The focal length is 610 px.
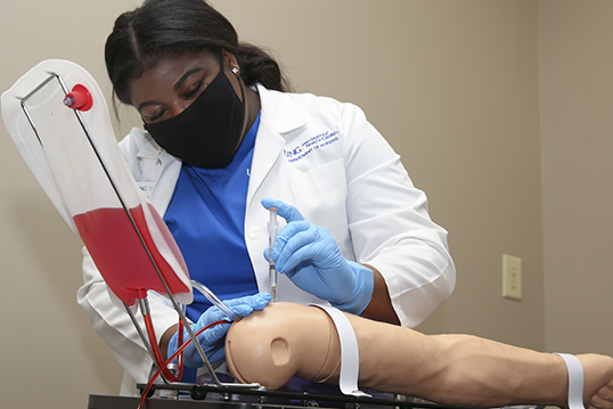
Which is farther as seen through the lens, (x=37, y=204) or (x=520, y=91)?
(x=520, y=91)

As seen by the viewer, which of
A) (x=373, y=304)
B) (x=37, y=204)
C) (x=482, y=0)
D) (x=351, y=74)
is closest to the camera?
(x=373, y=304)

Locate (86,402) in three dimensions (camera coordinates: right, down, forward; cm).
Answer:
(-53, 47, 147)

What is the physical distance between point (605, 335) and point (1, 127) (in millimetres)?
2029

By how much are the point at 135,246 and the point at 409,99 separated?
1.55 m

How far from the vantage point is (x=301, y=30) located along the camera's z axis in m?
1.91

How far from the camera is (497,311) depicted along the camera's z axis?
7.23ft

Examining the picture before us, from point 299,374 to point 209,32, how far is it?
705 mm

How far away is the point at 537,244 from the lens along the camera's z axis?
2400 mm

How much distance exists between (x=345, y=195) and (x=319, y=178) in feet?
0.21

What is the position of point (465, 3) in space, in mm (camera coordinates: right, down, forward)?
(609, -768, 2345)

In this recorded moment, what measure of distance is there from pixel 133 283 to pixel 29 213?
824mm

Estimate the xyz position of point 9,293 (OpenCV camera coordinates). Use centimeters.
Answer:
(-67, 20, 140)

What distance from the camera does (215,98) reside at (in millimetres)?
1176

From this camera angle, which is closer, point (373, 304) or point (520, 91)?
point (373, 304)

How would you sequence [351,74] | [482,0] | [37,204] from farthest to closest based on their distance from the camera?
[482,0] > [351,74] > [37,204]

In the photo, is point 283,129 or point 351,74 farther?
point 351,74

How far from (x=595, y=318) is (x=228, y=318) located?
5.96 feet

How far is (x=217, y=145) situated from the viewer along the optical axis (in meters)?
1.21

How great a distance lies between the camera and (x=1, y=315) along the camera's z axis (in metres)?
1.39

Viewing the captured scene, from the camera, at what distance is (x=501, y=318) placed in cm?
222

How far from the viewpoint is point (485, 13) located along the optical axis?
94.7 inches

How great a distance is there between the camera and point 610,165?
2.24m
